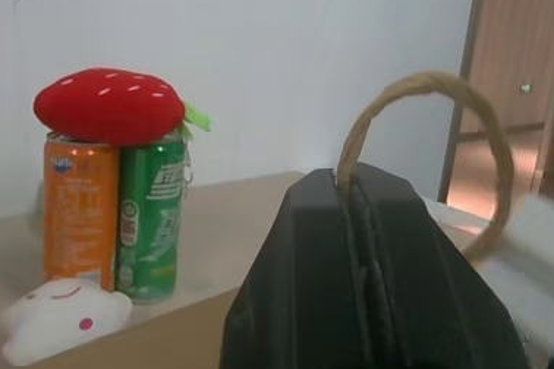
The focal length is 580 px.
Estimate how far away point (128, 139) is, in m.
0.45
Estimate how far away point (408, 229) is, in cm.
7.2
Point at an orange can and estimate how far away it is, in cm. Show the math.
Pixel: (79, 180)
Edge pixels: (44, 211), (116, 211)
Apparent size = 116 - 44 = 72 px
Actual size: about 5.4 cm
Distance = focal length * actual size / apparent size = 580 * 5.4 / 72 = 43.5 cm
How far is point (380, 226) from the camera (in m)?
0.07
